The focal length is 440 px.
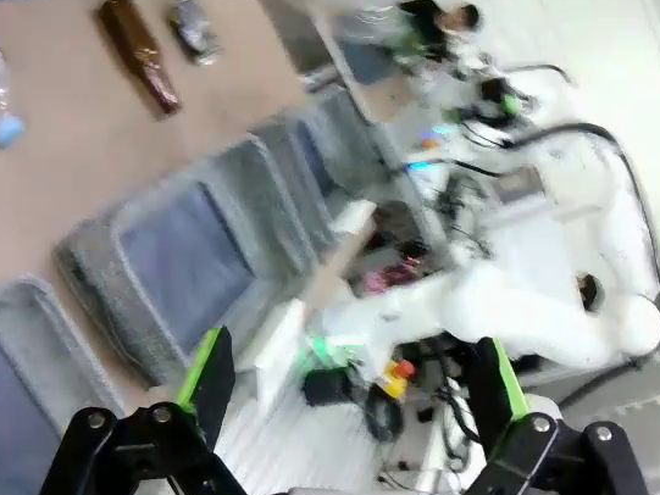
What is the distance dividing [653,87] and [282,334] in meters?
3.19

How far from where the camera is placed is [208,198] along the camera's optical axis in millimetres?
595

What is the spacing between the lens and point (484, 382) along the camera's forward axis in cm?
12.3

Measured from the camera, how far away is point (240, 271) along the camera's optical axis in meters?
0.62

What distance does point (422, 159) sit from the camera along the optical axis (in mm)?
2064

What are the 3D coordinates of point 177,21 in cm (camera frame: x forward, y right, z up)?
(62.8, -24.8, 36.8)

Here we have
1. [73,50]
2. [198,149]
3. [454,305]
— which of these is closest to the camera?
[73,50]

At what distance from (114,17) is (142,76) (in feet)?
0.31

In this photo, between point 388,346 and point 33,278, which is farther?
point 388,346

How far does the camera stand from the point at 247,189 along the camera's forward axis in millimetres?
601

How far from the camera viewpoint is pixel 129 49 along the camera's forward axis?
1.648 feet

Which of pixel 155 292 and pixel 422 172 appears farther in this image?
pixel 422 172

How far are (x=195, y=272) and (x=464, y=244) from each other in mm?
1720

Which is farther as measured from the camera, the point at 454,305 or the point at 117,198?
the point at 454,305

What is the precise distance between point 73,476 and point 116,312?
34.4 centimetres

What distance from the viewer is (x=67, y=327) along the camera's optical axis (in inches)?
11.69

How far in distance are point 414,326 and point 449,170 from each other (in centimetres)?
149.6

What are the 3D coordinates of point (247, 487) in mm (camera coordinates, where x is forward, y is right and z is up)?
(664, -138, -405)

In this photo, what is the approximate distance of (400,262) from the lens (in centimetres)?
225.0

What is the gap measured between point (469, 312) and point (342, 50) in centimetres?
140.4

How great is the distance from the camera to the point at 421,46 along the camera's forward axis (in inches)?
84.52

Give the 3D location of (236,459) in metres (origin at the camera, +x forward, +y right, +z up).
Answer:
(0.669, -0.155, -0.353)

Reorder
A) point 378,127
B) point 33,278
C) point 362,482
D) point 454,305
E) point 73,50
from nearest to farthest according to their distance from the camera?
point 33,278, point 73,50, point 454,305, point 362,482, point 378,127
